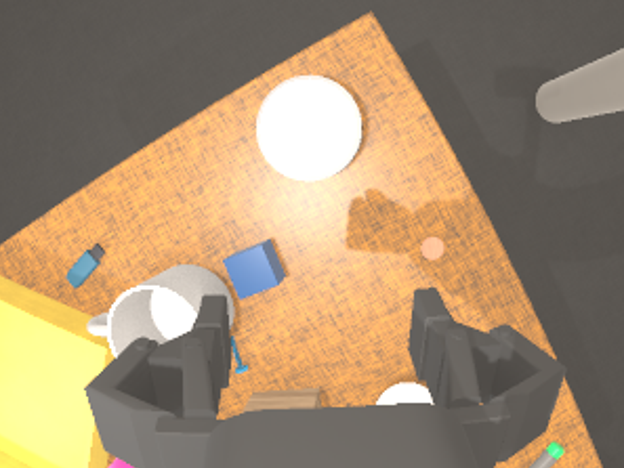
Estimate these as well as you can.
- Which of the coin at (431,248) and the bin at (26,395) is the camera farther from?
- Probably the bin.
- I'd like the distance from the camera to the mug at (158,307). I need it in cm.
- It's about 49 cm away.
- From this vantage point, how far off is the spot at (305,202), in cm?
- Depth: 47 cm.
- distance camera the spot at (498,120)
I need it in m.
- 1.09 m from the camera.
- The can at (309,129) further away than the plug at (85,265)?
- No.
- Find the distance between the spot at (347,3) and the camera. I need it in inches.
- 43 in, roughly.
